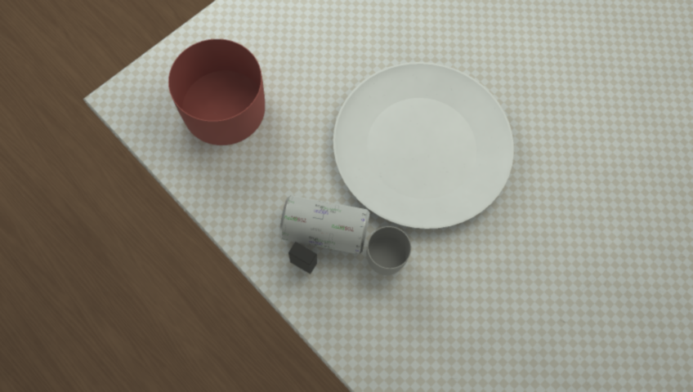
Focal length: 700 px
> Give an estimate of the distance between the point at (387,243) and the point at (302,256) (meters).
About 0.139m.
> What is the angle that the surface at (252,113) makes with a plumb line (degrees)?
About 1°.
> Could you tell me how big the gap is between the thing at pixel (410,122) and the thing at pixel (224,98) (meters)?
About 0.114m.
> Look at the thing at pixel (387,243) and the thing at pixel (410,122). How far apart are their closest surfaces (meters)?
About 0.016m.
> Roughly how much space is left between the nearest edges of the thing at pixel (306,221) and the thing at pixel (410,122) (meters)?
About 0.007m.
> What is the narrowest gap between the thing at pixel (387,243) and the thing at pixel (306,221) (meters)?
About 0.005m.
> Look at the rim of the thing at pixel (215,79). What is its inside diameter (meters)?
About 0.134m.
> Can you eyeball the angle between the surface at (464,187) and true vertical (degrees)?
About 73°.
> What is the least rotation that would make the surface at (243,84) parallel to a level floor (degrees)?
About 0°.
